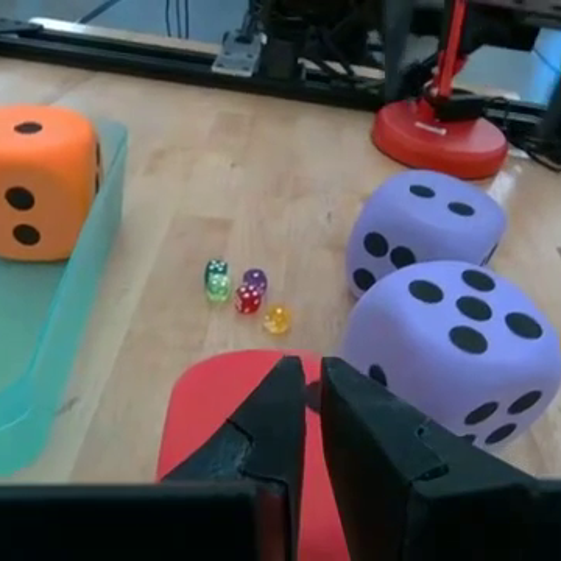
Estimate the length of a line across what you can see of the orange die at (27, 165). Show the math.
Actual size ≈ 9.9 cm
Opposite edges: (27, 106), (27, 259)
Size in pixels = 259 − 106 = 153 px
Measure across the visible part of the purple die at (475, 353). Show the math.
Actual size ≈ 9.4 cm
Opposite edges: (374, 288), (550, 402)
Size in pixels = √((550 − 374)² + (402 − 288)²) = 210 px
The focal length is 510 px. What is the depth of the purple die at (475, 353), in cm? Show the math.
Distance from the camera = focal length × actual size ÷ size in pixels = 510 × 9.4 ÷ 210 = 22.8 cm
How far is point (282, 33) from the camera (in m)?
0.605
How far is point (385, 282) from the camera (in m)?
0.253
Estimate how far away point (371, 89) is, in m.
0.617
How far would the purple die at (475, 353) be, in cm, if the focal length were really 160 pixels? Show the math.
Distance from the camera = focal length × actual size ÷ size in pixels = 160 × 9.4 ÷ 210 = 7.2 cm
